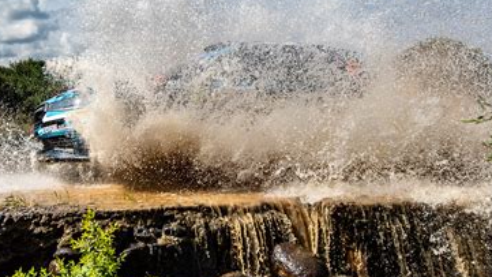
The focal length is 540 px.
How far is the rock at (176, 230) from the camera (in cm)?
519.1
